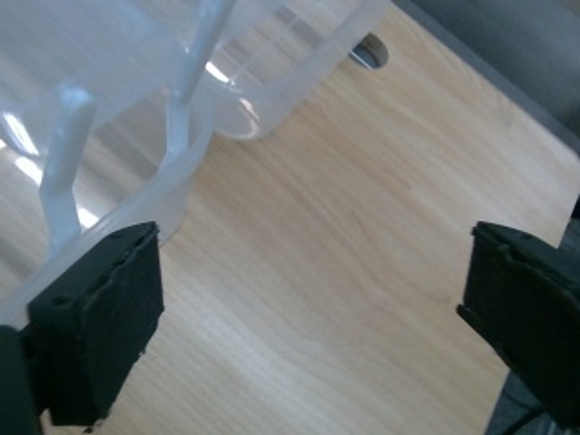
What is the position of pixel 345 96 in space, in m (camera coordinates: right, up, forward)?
(0.048, 0.106, 0.346)

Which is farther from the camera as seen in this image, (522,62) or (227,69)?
(522,62)

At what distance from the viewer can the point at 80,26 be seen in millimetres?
296

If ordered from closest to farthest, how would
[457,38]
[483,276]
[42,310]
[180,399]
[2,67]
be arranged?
[42,310]
[483,276]
[180,399]
[2,67]
[457,38]

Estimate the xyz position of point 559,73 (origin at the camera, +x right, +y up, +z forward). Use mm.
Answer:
(1071, 575, 1583)

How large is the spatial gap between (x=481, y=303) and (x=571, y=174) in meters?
0.382

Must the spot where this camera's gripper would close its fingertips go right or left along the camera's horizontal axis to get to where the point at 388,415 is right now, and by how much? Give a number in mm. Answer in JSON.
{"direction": "right", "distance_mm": 56}

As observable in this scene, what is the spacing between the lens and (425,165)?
1.116ft

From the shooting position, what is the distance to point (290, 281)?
26.6 centimetres

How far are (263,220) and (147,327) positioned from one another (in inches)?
7.57

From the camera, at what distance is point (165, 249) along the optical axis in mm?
250

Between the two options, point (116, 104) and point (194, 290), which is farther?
point (116, 104)

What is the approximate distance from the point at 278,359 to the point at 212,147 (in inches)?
6.08

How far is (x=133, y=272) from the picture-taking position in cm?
8.0

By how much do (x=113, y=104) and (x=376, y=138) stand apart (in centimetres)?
20.9

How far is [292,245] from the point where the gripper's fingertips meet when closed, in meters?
0.164

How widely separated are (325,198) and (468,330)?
0.468 feet

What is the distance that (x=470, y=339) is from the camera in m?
0.287

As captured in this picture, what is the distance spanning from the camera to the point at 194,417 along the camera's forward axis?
21.7 cm

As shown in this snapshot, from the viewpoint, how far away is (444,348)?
0.915 ft

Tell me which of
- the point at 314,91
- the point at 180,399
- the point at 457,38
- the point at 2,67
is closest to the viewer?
the point at 180,399

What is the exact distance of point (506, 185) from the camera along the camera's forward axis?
35.7cm

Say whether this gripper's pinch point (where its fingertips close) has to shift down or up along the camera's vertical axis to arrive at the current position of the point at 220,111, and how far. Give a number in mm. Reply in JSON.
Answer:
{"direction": "up", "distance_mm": 83}

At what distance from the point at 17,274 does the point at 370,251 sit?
0.227 m

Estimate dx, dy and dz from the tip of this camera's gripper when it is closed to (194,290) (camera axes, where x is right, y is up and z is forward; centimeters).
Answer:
(-6.6, -3.9, 13.2)

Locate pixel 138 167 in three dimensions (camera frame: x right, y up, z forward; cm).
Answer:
(-10.4, 3.4, 26.6)

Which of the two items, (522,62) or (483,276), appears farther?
(522,62)
